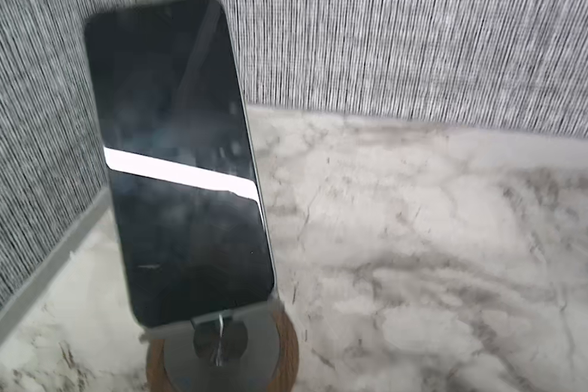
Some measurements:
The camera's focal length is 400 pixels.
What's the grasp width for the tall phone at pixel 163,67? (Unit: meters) Approx. 0.071 meters.
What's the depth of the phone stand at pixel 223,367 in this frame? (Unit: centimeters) Approx. 23.6 centimeters.
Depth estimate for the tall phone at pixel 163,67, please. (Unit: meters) Approx. 0.194 meters.
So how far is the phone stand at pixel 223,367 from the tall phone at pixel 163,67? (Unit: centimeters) Approx. 16.1 centimeters.
